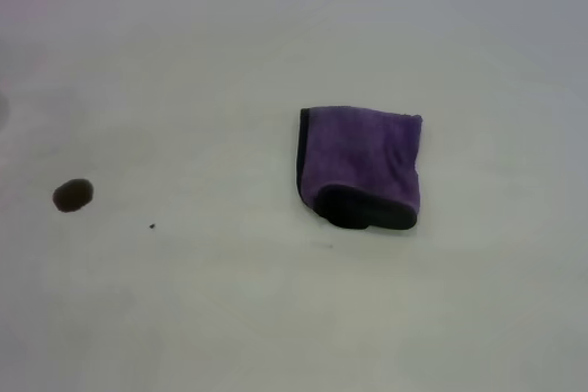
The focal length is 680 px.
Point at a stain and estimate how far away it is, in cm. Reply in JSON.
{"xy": [71, 196], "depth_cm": 59.7}
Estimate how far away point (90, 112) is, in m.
0.648
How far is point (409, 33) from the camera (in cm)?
68.9
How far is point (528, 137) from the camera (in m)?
0.613
